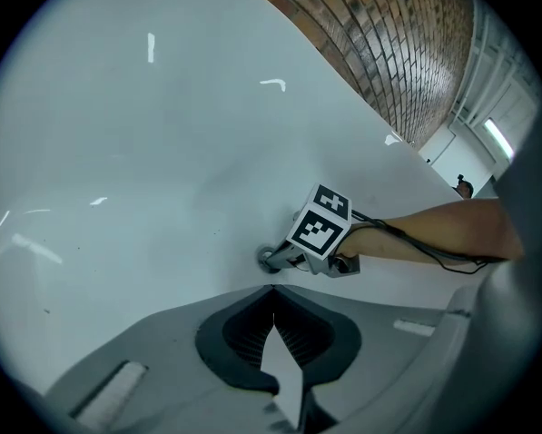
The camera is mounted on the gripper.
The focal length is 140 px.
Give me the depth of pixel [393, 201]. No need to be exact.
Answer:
15 inches.
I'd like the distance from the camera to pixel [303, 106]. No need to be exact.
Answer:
10 inches.
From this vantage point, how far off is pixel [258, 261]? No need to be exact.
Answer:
12 inches.
